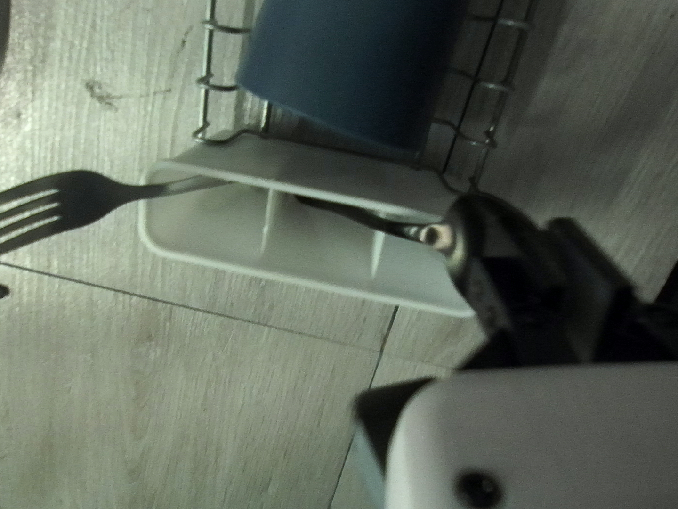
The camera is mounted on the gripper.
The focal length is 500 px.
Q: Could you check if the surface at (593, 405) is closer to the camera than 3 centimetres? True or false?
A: False
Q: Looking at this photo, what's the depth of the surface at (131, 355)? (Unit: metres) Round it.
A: Approx. 0.37 metres
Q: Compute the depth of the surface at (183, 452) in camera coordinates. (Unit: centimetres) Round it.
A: Approx. 41 centimetres
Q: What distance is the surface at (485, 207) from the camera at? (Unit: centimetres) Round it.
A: Approx. 16 centimetres
